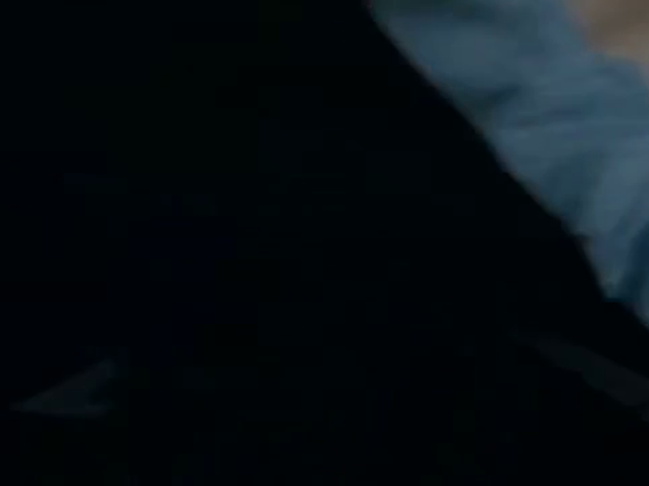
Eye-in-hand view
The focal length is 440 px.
the cloth at (572, 150) depth value - 158 mm.
the surface at (337, 195) distance from lens - 167 mm.
the cloth at (572, 150) to the surface at (546, 72) dist - 29 mm.
viewer distance to the surface at (460, 47) - 153 mm.
line length the surface at (546, 199) to the surface at (482, 77) - 50 mm.
